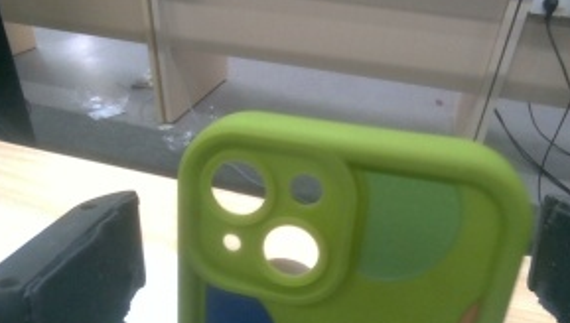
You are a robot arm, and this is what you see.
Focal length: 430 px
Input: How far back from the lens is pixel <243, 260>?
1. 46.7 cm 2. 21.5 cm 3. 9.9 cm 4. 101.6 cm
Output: 3.
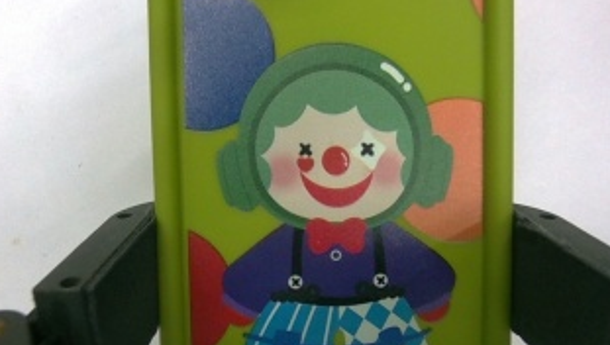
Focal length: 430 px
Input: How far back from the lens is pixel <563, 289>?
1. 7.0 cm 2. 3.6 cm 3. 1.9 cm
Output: 1.
